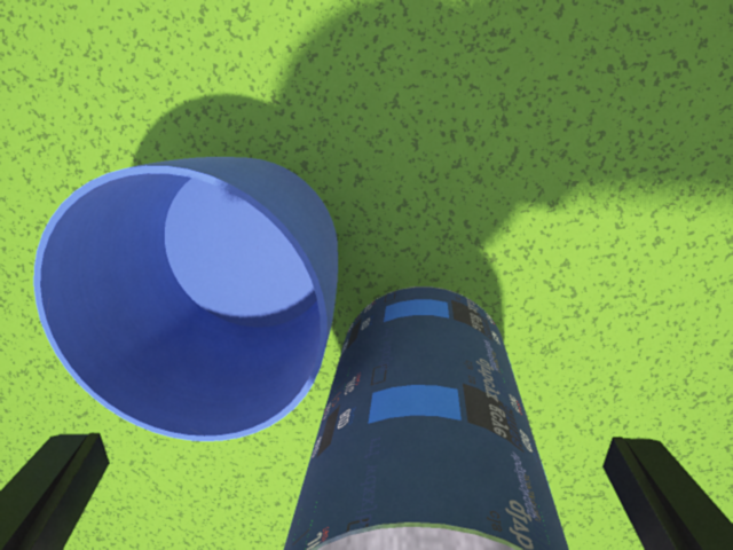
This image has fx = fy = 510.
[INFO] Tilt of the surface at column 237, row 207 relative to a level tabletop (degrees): 0°
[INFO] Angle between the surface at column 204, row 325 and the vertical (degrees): 9°
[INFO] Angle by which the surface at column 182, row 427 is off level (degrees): 87°
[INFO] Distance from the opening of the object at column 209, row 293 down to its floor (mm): 61 millimetres
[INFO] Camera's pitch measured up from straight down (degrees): 22°
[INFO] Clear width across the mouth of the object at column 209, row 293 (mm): 80 millimetres
